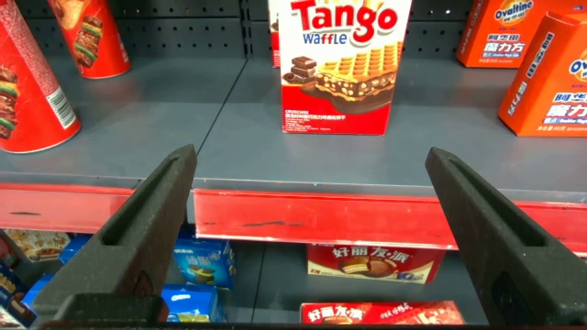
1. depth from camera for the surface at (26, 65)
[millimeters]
250 mm.
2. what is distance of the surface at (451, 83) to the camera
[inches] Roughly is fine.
15 in.
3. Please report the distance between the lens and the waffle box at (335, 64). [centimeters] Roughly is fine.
25 cm.
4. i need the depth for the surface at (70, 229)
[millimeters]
255 mm.
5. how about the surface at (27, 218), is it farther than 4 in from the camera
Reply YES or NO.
YES.
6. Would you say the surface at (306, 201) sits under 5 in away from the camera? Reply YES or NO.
NO.
